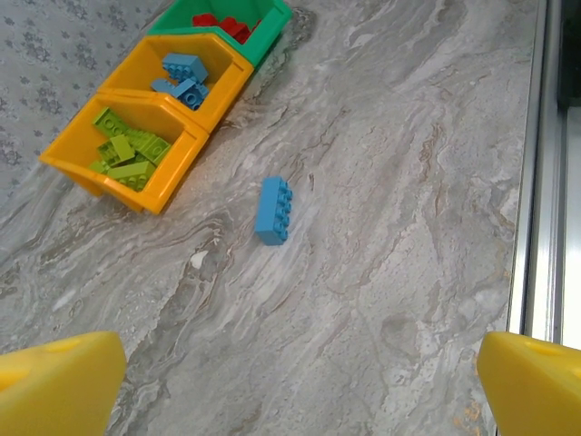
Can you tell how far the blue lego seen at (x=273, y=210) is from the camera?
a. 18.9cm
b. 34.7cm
b
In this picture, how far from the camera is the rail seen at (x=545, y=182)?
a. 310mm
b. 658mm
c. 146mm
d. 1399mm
a
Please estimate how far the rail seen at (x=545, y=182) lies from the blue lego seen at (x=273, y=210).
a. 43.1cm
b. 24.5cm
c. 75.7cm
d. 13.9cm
b
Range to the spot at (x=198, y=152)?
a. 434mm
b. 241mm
a
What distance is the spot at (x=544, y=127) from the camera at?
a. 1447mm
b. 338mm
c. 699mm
b
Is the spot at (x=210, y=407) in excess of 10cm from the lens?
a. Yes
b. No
a
